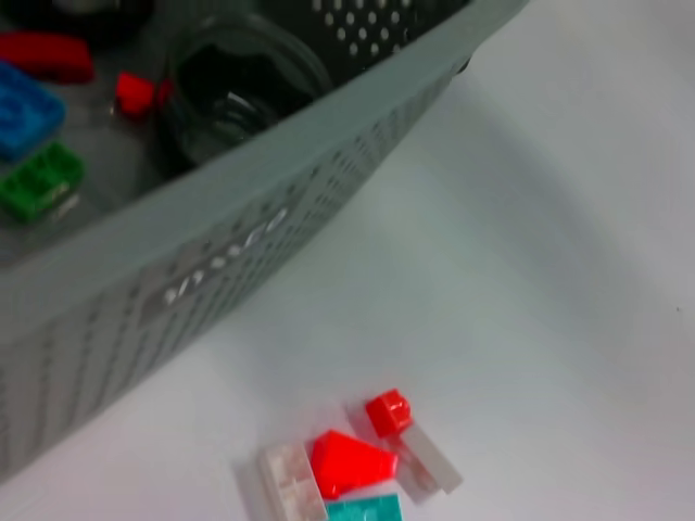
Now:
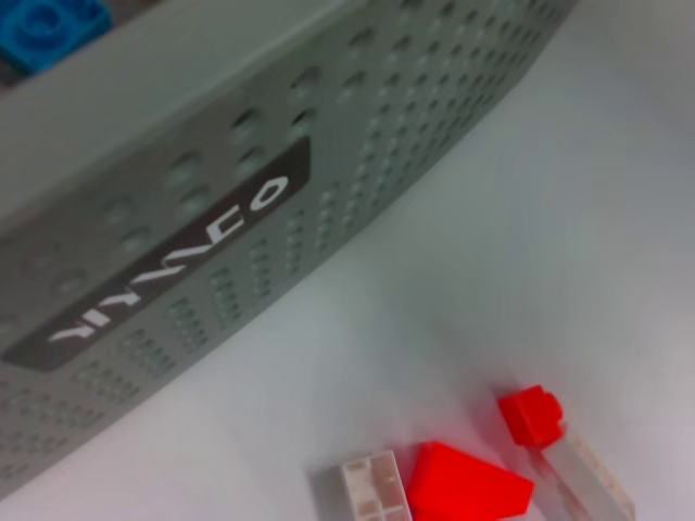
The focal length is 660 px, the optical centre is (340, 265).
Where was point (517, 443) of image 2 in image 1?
[380, 436]
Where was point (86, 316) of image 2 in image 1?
[183, 282]
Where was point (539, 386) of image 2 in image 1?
[395, 389]
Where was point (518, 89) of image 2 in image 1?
[359, 193]
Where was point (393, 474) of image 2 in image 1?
[302, 456]
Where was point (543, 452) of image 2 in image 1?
[401, 435]
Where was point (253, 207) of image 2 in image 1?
[268, 228]
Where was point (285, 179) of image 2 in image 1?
[285, 212]
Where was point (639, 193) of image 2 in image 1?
[440, 266]
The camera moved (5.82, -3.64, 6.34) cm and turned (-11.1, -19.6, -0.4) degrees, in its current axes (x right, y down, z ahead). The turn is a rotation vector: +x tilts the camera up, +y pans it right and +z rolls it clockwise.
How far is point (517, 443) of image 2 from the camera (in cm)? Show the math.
Match in image 1: (380, 436)
Lens distortion: small
Without the rotation = (380, 436) rotated by (11.1, 19.6, 0.4) degrees = (616, 313)
Shift in y = 313 - 443 = -130 px
Pixels from centre = 313 - 265 = 48 px
Depth = (focal length · move down - pixels from centre · move ahead) / shift = (660 · (-3.64) - 48 · 6.34) / (-130) = (-2402.4 - 304.32) / (-130) = -2706.72 / (-130) = 20.8 cm
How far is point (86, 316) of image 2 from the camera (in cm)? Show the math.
Match in image 1: (183, 282)
Lens distortion: small
Without the rotation = (183, 282) rotated by (11.1, 19.6, 0.4) degrees = (412, 153)
Shift in x = 412 - 86 = 326 px
Pixels from centre = 412 - 340 = 72 px
Depth = (focal length · move right - pixels from centre · move ahead) / shift = (660 · 5.82 - 72 · 6.34) / 326 = (3841.2 - 456.48) / 326 = 3384.72 / 326 = 10.4 cm
